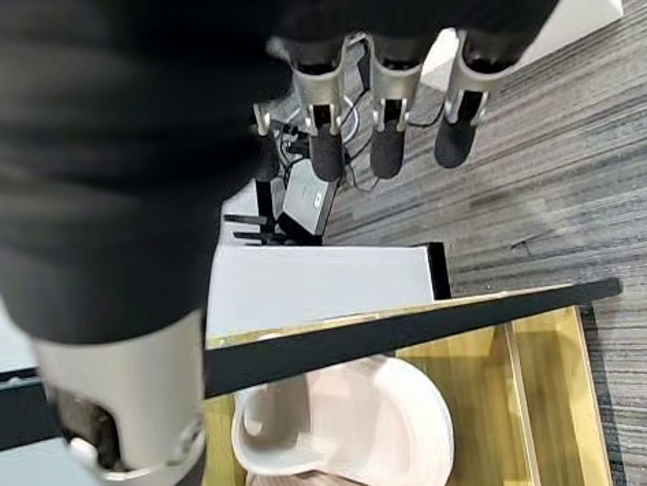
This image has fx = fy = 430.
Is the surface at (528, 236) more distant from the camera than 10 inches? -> Yes.
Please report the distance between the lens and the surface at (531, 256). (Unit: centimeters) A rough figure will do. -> The camera is 66 centimeters from the surface at (531, 256).
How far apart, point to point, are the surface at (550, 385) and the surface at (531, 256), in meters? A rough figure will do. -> That's roughly 0.20 meters.
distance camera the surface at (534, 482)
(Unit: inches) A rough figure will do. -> 16 inches, roughly.
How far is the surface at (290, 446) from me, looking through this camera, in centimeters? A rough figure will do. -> Roughly 33 centimeters.
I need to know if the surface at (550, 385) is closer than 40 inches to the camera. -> Yes.
